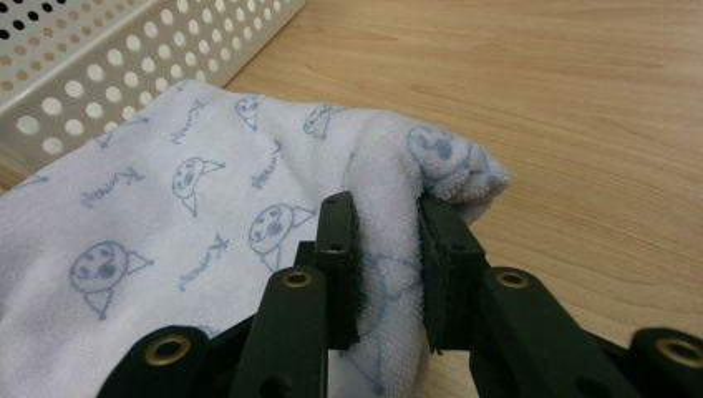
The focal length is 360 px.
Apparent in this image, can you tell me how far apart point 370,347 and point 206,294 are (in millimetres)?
77

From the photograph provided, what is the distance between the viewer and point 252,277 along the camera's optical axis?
12.2cm

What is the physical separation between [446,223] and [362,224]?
2.1 cm

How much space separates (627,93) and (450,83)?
0.10 meters

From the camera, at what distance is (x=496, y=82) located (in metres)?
0.24

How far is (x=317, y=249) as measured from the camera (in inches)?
2.89

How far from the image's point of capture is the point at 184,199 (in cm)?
16.3

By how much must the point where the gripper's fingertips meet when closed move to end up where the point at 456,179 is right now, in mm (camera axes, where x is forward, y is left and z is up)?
(-18, -19, 11)

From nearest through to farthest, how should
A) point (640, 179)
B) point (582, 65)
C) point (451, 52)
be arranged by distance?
point (640, 179) < point (582, 65) < point (451, 52)

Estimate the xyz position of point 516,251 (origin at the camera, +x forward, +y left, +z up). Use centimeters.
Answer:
(16.8, -7.8, -2.5)

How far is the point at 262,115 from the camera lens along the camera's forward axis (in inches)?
6.71

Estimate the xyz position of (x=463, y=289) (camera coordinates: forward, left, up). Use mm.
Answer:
(72, -23, -18)

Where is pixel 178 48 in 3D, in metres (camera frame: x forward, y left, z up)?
(0.243, 0.117, 0.101)

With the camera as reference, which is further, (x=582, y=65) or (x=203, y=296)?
(x=582, y=65)

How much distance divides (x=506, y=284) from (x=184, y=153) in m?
0.16

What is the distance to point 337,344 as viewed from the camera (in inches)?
3.06

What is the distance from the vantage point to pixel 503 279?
69mm

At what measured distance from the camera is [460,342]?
0.246 ft

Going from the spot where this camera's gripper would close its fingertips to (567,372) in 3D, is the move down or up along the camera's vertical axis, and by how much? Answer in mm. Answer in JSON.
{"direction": "down", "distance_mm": 16}

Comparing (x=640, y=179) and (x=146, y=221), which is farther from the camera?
(x=640, y=179)

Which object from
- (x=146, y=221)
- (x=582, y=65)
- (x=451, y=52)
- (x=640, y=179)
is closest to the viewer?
(x=146, y=221)

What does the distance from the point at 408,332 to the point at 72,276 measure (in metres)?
0.13

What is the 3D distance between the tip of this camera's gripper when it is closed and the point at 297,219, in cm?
2.9

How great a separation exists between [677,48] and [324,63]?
236 millimetres

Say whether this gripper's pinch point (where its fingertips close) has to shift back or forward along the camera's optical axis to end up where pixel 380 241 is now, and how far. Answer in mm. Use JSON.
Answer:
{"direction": "back", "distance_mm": 27}

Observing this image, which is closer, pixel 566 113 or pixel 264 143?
pixel 264 143

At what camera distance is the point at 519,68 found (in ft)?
0.79
